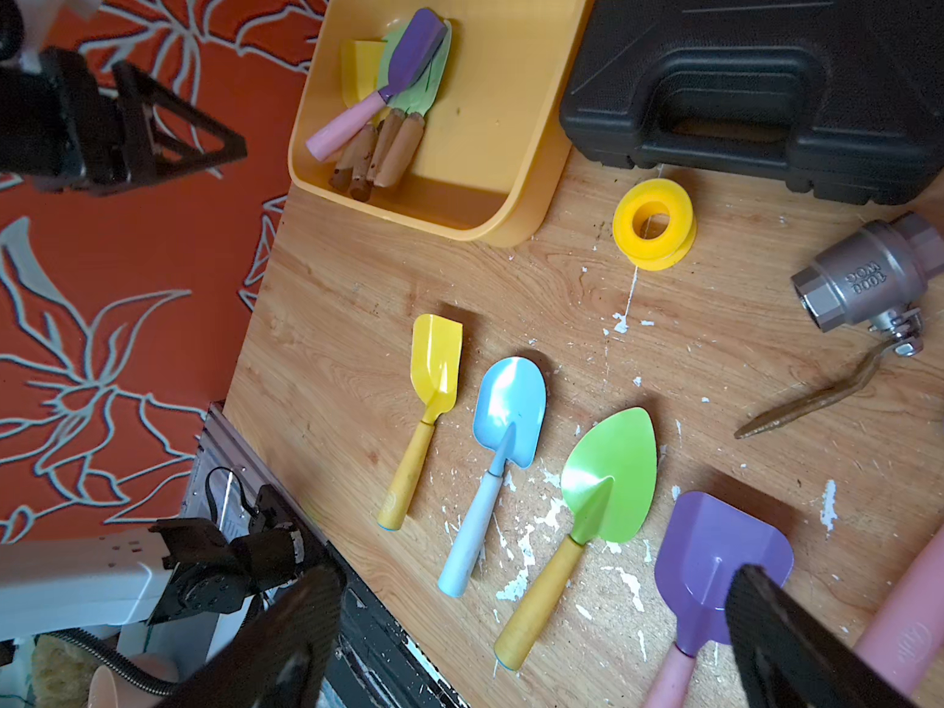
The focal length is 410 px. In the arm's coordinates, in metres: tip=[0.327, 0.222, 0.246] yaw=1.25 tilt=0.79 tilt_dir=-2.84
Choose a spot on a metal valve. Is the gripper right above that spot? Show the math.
Metal valve: at (867, 278)
Spot straight below the gripper: (700, 480)
Error right in the picture: about 0.098 m
Error up in the picture: about 0.109 m
Picture right, in the arm's axes = (cos(yaw), sin(yaw)) = (cos(1.25), sin(1.25)) = (0.315, 0.949)
Picture up, in the arm's axes = (-sin(yaw), cos(yaw)) = (-0.949, 0.315)
Move = error right * picture right + error up * picture up = 0.098 * (0.315, 0.949) + 0.109 * (-0.949, 0.315) = (-0.073, 0.127) m
Goal = tip + move = (0.327, 0.222) + (-0.073, 0.127) = (0.254, 0.349) m
Length of the move = sqrt((-0.073)^2 + 0.127^2) = 0.146 m
Lined up (within 0.02 m)? 0.146 >= 0.02, so no
